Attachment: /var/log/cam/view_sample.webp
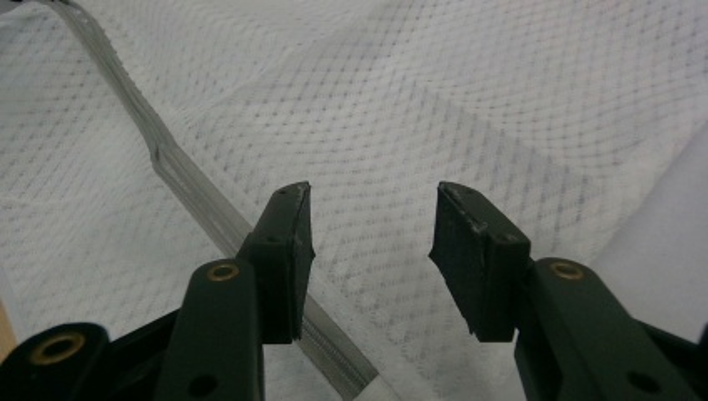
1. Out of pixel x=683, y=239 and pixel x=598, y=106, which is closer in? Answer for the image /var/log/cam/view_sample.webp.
Pixel x=683, y=239.
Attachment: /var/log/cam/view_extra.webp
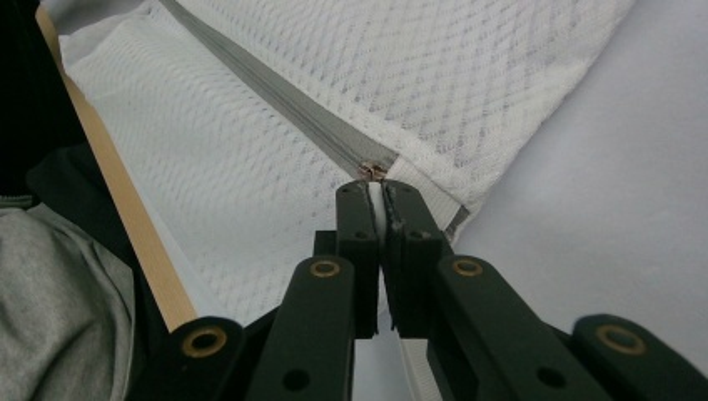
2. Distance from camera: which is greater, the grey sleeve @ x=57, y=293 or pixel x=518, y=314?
The grey sleeve @ x=57, y=293.
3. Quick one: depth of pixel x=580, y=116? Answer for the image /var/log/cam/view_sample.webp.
16.3 cm.
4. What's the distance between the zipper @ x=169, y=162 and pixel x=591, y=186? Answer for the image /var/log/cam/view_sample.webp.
19.0 cm.
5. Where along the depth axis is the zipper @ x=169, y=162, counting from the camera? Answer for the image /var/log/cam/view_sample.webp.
17.7 cm.
